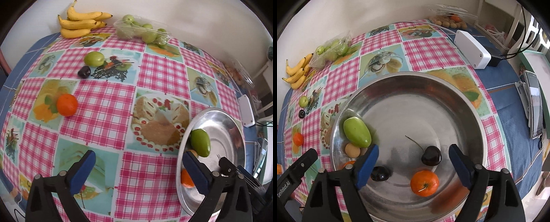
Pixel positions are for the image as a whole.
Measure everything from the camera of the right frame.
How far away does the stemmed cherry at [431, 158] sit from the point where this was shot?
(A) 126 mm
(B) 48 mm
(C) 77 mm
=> (A)
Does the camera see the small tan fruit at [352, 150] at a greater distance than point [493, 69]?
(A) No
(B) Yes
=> (A)
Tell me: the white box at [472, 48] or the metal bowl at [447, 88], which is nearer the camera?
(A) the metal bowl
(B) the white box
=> (A)
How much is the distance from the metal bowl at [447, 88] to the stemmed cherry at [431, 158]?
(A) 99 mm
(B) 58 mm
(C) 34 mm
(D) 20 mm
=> (A)
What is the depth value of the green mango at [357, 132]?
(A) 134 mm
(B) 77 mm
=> (A)
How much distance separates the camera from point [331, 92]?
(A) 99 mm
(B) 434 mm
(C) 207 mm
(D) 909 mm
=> (C)
